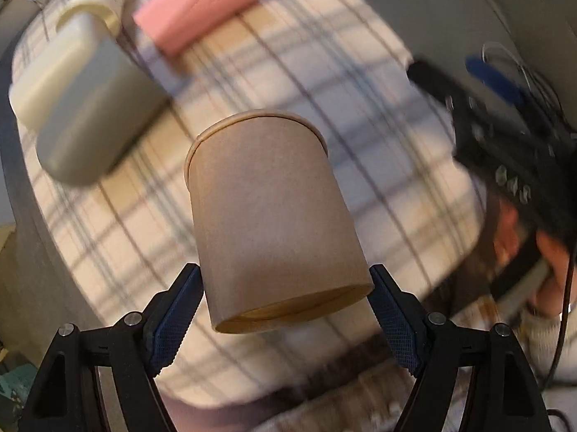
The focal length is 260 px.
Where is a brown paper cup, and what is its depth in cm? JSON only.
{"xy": [278, 246], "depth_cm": 8.6}
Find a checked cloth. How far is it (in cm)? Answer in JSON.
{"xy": [313, 53], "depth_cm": 18.5}
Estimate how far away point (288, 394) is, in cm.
19.7
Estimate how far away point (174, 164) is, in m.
0.184
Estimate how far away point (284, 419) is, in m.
0.197
